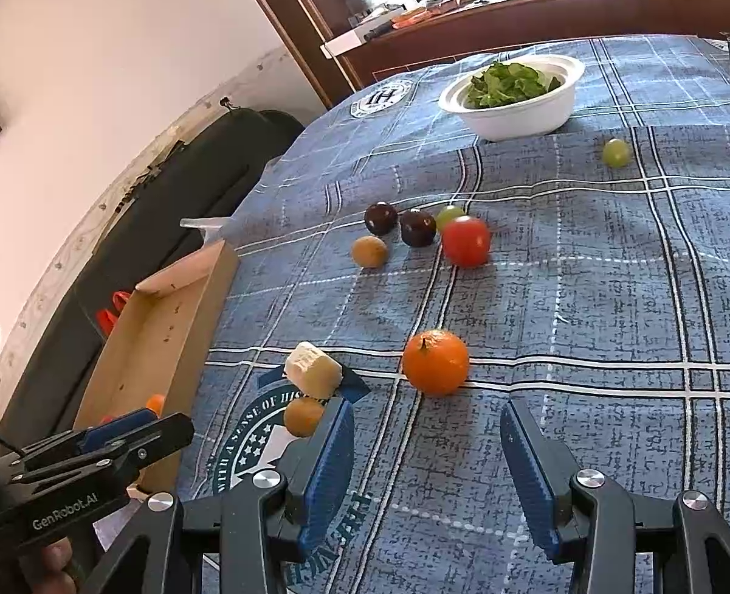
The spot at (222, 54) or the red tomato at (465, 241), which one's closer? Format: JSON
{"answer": "red tomato at (465, 241)"}
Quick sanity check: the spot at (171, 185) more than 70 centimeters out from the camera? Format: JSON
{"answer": true}
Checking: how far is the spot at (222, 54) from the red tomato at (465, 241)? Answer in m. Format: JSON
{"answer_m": 1.656}
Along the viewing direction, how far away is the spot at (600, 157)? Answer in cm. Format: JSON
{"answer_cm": 24.2}
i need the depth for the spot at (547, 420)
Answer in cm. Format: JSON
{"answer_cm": 14.9}
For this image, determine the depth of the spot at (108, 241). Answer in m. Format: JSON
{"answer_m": 1.122}
